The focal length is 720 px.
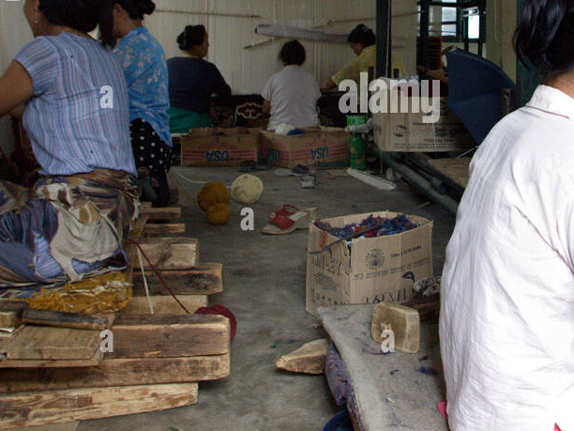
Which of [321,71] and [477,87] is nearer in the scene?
[477,87]

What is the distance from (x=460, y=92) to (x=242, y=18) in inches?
173

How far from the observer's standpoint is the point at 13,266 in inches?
88.7

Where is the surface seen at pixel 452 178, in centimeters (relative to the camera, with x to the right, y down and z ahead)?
(92, -20, 396)

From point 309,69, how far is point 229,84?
0.91 metres

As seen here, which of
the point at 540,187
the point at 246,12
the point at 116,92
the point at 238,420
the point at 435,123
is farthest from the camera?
the point at 246,12

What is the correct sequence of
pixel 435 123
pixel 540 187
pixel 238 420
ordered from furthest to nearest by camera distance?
pixel 435 123
pixel 238 420
pixel 540 187

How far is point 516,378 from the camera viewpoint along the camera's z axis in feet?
4.42

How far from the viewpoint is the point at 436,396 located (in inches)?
69.0

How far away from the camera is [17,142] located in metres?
3.59

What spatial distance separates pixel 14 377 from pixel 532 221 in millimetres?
1492

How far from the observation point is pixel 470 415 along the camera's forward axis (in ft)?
4.79

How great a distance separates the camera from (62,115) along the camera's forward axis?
243 centimetres

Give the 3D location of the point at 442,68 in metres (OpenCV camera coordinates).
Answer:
(1.50, -1.42, 6.79)

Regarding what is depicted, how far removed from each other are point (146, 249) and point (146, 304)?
1.28ft

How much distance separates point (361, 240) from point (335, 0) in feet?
19.7

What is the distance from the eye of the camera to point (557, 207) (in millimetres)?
1195

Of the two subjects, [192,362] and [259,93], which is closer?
[192,362]

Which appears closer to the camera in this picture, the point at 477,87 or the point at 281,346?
the point at 281,346

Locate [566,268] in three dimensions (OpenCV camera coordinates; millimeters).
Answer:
(502, 96, 1260)

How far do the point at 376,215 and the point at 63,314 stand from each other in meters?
1.29

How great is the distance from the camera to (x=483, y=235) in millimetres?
1336

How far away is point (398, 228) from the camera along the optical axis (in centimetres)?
279
